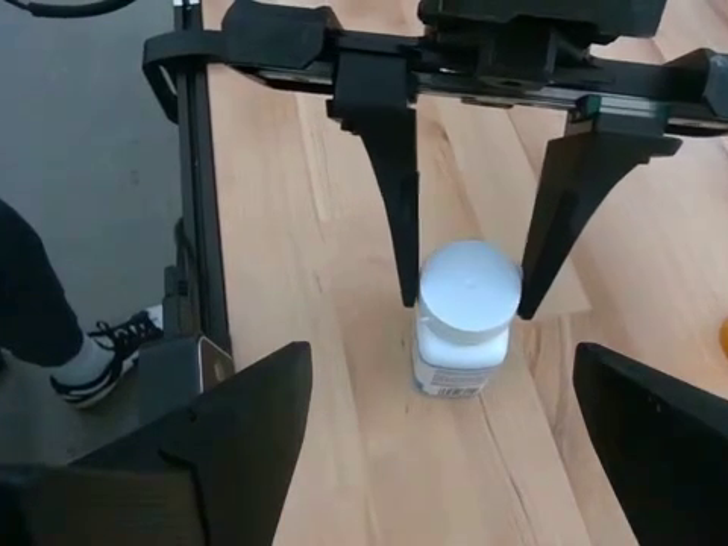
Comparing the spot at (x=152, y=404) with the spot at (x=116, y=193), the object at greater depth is the spot at (x=116, y=193).
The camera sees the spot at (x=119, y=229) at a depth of 52.2 inches.
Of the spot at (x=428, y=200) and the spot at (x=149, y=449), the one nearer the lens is the spot at (x=149, y=449).
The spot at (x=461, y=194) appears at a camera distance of 11.9 inches.
